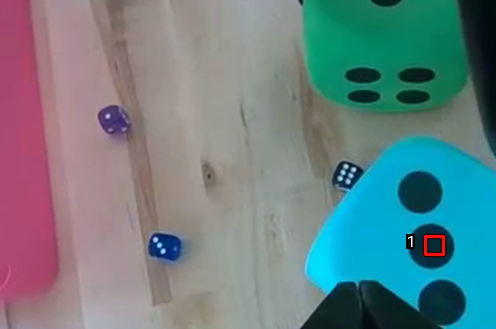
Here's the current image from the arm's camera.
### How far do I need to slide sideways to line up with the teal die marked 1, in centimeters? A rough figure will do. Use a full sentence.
The lateral shift required before the jaws line up with the teal die marked 1 is 3 centimeters to the right.

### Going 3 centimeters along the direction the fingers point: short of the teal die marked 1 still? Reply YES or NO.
YES.

